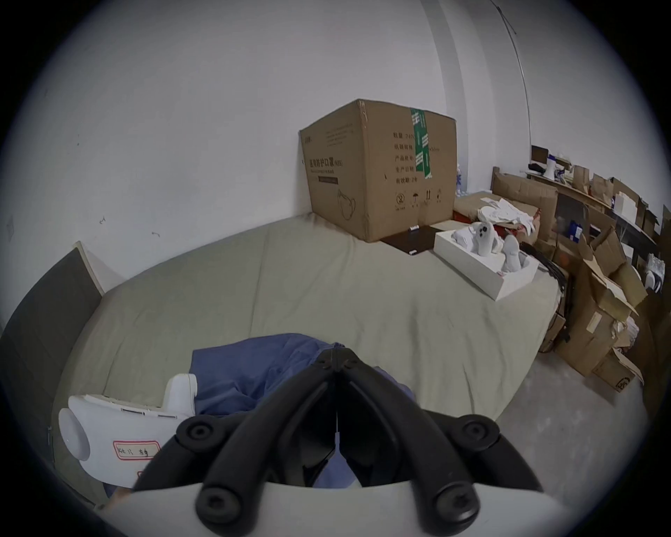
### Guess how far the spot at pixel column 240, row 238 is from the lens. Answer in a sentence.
I'd estimate 91.3 centimetres.

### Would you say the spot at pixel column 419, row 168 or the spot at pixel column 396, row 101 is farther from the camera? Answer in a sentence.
I'd go with the spot at pixel column 396, row 101.

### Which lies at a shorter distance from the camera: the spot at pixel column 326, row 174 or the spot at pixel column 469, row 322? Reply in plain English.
The spot at pixel column 469, row 322, by the look of it.

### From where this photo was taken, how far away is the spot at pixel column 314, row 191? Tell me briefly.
101.3 centimetres, roughly.

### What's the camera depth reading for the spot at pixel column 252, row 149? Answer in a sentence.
It's 85.4 centimetres away.

